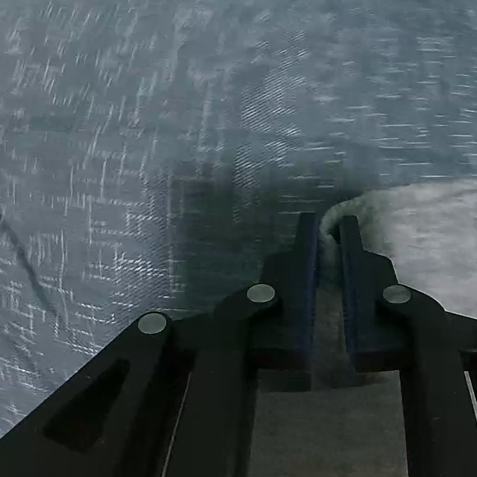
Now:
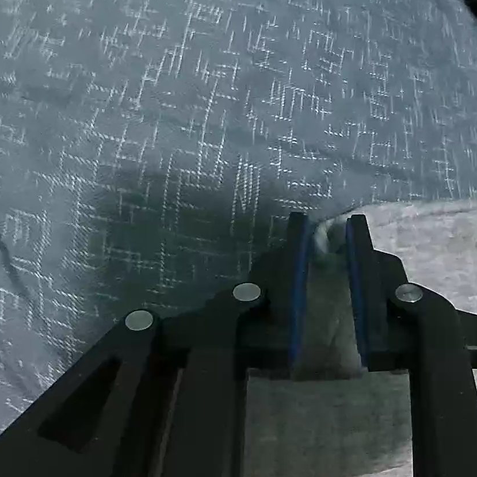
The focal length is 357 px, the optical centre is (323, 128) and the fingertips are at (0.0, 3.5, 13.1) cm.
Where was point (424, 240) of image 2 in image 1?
[446, 223]
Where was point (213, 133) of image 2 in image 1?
[210, 136]
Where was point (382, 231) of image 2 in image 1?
[397, 217]
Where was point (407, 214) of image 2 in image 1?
[422, 198]
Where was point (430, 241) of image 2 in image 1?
[453, 224]
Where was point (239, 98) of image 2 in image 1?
[234, 97]
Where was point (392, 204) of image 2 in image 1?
[405, 189]
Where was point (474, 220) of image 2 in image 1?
out of view
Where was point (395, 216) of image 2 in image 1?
[409, 201]
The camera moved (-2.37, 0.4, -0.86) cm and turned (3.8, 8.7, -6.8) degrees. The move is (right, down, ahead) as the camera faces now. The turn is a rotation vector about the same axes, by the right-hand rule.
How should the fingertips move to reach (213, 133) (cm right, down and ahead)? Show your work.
In image 1: (210, 136)
Lens distortion: small
Without the rotation = (210, 136) rotated by (-3.8, -8.7, 6.8) degrees = (145, 143)
Shift in x = 145 - 213 = -68 px
Pixels from centre = 145 - 323 = -178 px
Depth = (focal length · move right - pixels from centre · move ahead) / shift = (357 · (-2.37) - (-178) · (-0.86)) / (-68) = (-846.09 - 153.08) / (-68) = -999.17 / (-68) = 14.7 cm
Right of the camera ≈ -4.7 cm
Down from the camera ≈ 0.2 cm
Offset = (right, down, depth) - fingertips = (-4.7, 0.2, 14.7) - (0.0, 3.5, 13.1) = (-4.7, -3.3, 1.6) cm
Between the fingers? no
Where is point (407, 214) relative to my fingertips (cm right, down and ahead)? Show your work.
In image 1: (422, 198)
Lens distortion: small
Without the rotation = (422, 198) rotated by (-3.8, -8.7, 6.8) degrees = (357, 229)
Shift in x = 357 - 407 = -50 px
Pixels from centre = 357 - 323 = 34 px
Depth = (focal length · move right - pixels from centre · move ahead) / shift = (357 · (-2.37) - 34 · (-0.86)) / (-50) = (-846.09 - (-29.24)) / (-50) = -816.85 / (-50) = 16.3 cm
Right of the camera ≈ 4.0 cm
Down from the camera ≈ 4.1 cm
Offset = (right, down, depth) - fingertips = (4.0, 4.1, 16.3) - (0.0, 3.5, 13.1) = (4.0, 0.6, 3.2) cm
Between the fingers? no
